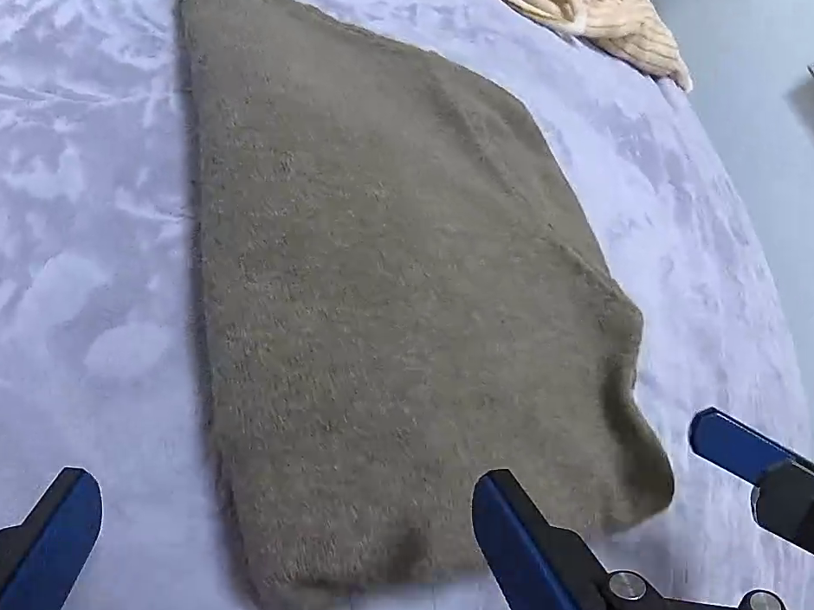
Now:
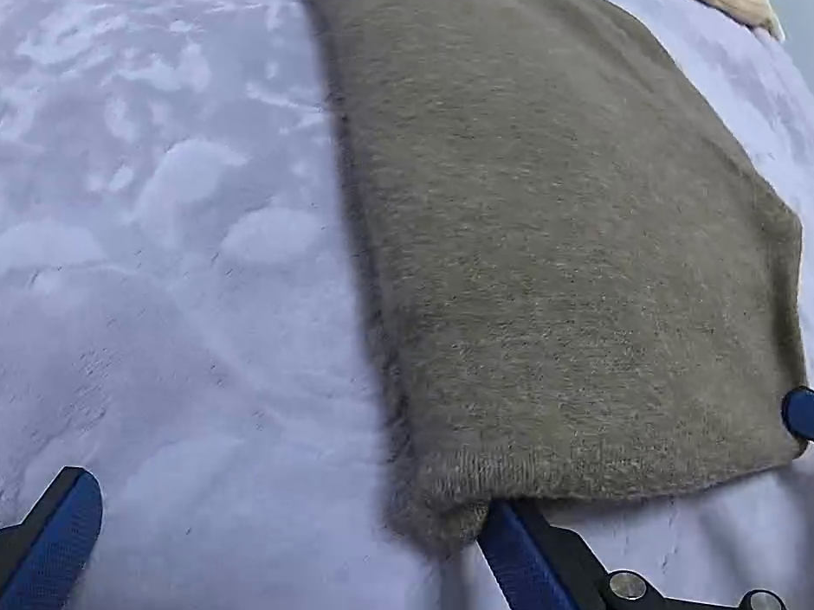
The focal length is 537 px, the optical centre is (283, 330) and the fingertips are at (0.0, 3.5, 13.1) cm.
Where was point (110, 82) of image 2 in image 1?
out of view
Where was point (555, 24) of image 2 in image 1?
[420, 126]
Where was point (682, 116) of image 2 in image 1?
[537, 218]
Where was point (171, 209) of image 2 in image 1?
[44, 328]
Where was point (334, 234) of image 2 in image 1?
[180, 348]
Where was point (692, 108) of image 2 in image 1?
[552, 203]
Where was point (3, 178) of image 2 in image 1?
out of view
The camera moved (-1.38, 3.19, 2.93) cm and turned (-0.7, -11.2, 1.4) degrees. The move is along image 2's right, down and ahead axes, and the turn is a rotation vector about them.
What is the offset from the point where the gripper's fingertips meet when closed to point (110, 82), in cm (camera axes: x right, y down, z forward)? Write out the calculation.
Same point in image 1: out of view, so can't triangulate
Depth ≈ 16.4 cm
Right of the camera ≈ -6.0 cm
Down from the camera ≈ -8.6 cm
Offset = (right, down, depth) - fingertips = (-6.0, -8.6, 16.4) - (0.0, 3.5, 13.1) = (-6.0, -12.1, 3.3) cm
Would closing now pinch that exact spot? no
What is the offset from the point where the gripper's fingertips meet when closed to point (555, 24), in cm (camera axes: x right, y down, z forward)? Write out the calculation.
Same point in image 1: (420, 126)
Lens distortion: too large to triangulate
Depth ≈ 17.9 cm
Right of the camera ≈ 11.6 cm
Down from the camera ≈ -13.0 cm
Offset = (right, down, depth) - fingertips = (11.6, -13.0, 17.9) - (0.0, 3.5, 13.1) = (11.6, -16.5, 4.8) cm
Would closing now pinch that exact spot? no
